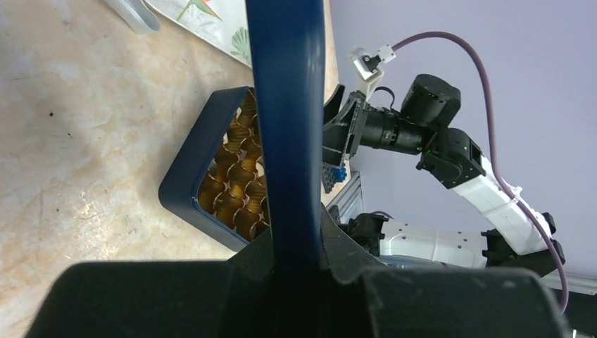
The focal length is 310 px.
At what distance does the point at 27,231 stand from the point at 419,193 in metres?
0.881

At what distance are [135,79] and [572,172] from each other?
909 mm

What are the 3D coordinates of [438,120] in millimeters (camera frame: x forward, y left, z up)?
(427, -191, 68)

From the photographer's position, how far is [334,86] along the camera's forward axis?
2.669 feet

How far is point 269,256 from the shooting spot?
86 millimetres

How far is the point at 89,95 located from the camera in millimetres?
283

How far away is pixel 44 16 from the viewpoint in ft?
0.831

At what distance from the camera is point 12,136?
235mm

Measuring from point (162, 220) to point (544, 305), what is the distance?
14.82 inches

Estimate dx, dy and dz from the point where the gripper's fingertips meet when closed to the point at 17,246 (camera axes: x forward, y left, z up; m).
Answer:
(0.089, 0.226, -0.042)

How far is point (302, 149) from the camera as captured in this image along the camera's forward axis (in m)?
0.065

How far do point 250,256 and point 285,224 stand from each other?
17 millimetres

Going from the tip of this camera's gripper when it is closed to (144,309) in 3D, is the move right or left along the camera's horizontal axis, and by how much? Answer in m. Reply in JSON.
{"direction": "left", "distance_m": 0.016}

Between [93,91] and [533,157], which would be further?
[533,157]

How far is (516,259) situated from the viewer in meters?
0.512

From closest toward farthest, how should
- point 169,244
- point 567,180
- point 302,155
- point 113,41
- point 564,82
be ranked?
point 302,155 < point 113,41 < point 169,244 < point 564,82 < point 567,180

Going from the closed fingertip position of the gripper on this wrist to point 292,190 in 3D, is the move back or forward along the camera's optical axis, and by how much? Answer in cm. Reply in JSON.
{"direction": "back", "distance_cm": 7.9}

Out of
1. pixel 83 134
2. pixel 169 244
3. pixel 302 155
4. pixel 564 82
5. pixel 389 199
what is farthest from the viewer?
pixel 389 199

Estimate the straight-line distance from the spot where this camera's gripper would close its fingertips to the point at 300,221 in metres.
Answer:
0.075

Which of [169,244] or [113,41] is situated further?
[169,244]

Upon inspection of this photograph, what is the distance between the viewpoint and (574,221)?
2.439 ft

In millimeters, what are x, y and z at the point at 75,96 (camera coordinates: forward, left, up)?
(273, 207, 66)

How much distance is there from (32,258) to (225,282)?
300 mm

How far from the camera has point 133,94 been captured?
321 mm

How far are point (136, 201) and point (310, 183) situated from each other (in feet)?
1.032

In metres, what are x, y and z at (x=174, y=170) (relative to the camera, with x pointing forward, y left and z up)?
(0.354, 0.150, -0.001)

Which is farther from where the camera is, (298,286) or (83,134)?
(83,134)
